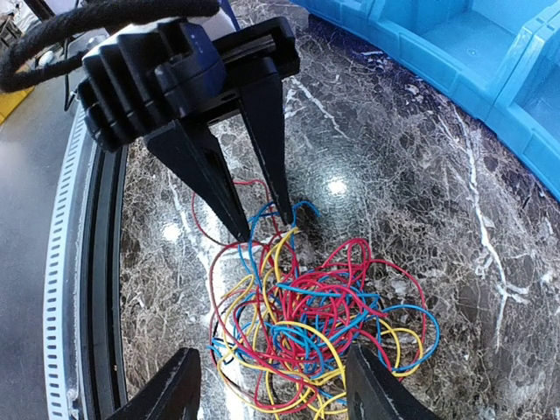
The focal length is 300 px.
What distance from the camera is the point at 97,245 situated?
0.934ft

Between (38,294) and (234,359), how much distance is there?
261 mm

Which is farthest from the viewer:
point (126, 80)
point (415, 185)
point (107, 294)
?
point (107, 294)

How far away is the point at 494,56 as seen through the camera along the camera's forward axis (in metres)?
0.263

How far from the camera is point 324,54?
32.0 centimetres

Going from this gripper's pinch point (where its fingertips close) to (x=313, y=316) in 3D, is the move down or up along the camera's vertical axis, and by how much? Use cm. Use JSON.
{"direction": "down", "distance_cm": 2.3}

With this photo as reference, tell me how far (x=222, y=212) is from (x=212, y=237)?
0.105 metres

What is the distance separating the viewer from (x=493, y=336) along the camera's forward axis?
170 millimetres

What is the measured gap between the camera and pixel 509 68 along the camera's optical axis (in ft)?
0.541

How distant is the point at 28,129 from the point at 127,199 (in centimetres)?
38.6

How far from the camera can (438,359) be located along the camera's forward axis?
17.6 cm

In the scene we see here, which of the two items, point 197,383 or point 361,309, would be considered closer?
point 197,383

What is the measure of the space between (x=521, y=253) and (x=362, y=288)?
14.2 cm

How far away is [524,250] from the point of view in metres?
0.186

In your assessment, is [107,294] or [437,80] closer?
[437,80]

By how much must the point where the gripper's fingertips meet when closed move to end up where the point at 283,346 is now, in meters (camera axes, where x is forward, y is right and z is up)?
(0.104, 0.008, -0.044)

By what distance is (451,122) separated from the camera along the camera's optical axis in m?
0.247

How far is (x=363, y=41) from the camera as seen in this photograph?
12.47 inches

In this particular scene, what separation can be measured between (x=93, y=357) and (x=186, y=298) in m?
0.125

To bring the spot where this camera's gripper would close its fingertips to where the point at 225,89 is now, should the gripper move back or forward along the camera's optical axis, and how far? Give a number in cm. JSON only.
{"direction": "forward", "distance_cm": 3.5}

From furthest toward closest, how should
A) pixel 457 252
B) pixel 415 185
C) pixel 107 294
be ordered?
pixel 107 294 → pixel 415 185 → pixel 457 252

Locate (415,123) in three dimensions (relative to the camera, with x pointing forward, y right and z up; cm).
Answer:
(25.6, 13.7, 8.3)

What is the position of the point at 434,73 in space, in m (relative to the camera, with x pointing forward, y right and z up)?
(0.233, 0.153, 0.128)

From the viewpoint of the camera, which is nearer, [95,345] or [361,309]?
[361,309]

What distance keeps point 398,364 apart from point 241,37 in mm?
224

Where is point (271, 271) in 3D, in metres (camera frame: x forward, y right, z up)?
(0.228, 0.000, -0.047)

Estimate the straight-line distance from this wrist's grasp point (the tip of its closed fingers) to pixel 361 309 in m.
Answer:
0.122
